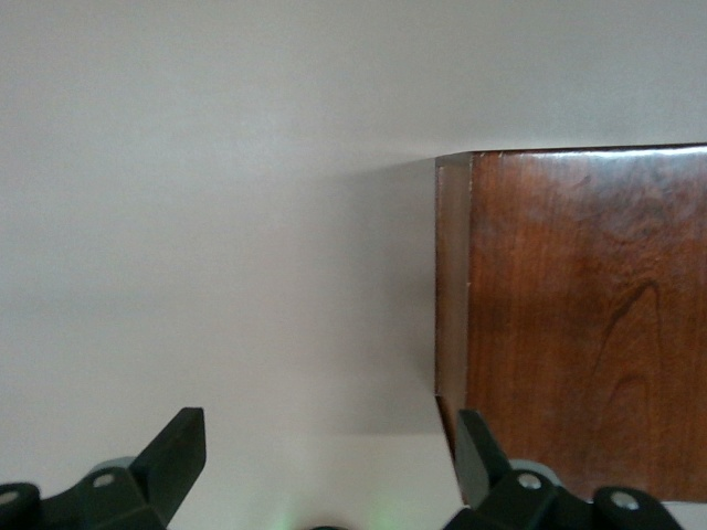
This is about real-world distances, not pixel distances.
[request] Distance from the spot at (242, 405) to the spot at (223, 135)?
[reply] Around 39.6 cm.
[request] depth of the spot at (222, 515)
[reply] Around 70.1 cm.
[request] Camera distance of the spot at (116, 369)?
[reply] Around 64.8 cm.
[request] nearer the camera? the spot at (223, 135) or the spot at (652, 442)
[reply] The spot at (652, 442).
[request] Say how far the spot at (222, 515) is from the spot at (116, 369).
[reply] Around 29.7 cm.
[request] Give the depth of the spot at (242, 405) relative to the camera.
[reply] Around 65.3 cm.
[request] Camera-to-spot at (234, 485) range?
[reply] Around 68.7 cm.
